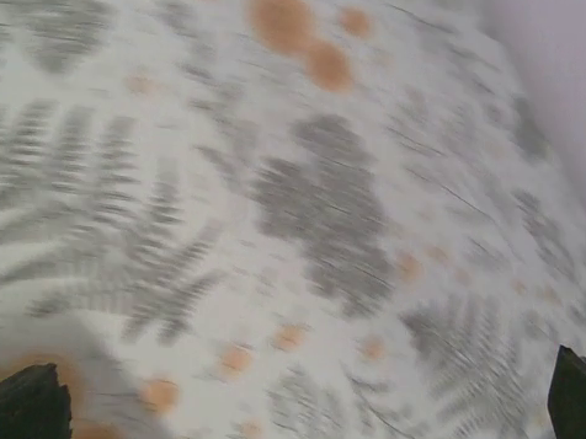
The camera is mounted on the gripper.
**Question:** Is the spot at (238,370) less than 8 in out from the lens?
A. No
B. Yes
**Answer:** A.

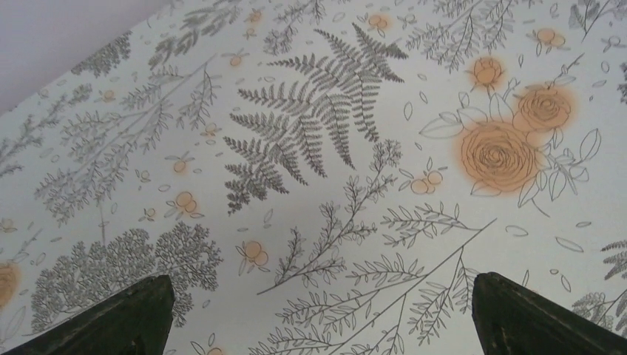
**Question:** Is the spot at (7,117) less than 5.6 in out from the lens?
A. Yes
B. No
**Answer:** B.

